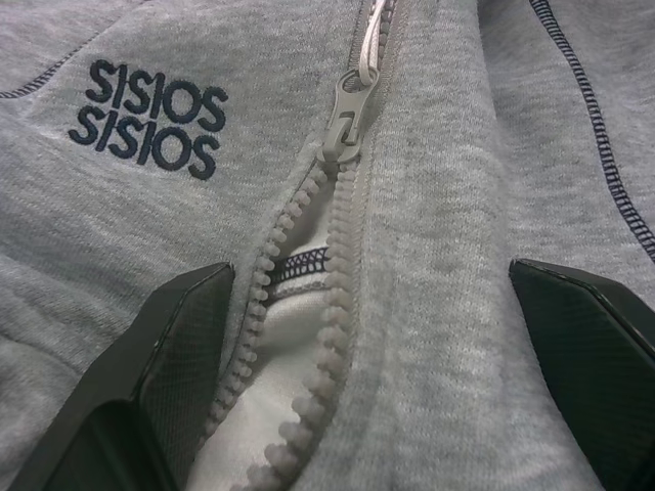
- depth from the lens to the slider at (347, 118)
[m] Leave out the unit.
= 0.106
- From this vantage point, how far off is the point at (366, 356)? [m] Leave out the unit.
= 0.076
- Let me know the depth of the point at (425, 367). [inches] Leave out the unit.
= 2.9
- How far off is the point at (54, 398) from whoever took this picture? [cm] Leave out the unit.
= 7.6
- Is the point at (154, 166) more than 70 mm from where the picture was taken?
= yep
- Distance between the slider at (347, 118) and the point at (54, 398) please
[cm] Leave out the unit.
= 9.0
